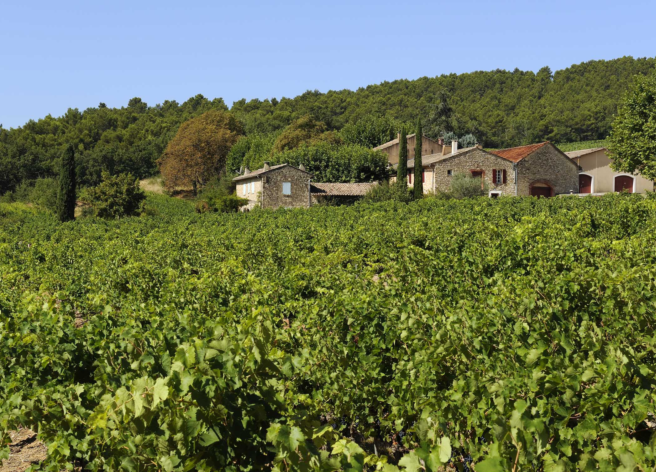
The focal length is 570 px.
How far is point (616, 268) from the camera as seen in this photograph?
629 centimetres

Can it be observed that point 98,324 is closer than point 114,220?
Yes

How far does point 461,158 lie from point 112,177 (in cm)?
2683

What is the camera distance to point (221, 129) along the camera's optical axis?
71.2 m

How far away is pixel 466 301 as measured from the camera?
17.8 feet

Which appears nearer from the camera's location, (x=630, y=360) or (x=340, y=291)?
(x=630, y=360)

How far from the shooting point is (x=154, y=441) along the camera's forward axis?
9.07 ft

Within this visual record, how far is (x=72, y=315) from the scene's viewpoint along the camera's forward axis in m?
6.81

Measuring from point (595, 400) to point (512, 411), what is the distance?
792 mm

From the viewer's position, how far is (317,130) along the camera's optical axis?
65.5 metres

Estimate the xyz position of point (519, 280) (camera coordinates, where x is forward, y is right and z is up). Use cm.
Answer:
(604, 204, -48)

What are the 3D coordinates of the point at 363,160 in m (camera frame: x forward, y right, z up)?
(50.47, 3.18, 6.70)

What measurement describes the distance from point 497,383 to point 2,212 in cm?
4479

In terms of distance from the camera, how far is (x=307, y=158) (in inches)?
2021

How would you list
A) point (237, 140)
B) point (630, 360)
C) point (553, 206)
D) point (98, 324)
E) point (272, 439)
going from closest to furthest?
point (272, 439) < point (630, 360) < point (98, 324) < point (553, 206) < point (237, 140)

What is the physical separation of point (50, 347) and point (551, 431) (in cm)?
372

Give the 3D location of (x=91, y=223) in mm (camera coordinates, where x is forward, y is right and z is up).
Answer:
(28629, -11848, 648)

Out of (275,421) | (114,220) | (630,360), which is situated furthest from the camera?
(114,220)

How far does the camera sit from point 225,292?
21.4ft

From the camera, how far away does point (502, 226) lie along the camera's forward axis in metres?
12.5

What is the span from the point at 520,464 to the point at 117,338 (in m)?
3.14

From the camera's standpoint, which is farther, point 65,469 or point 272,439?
point 65,469

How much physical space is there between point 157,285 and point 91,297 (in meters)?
1.28
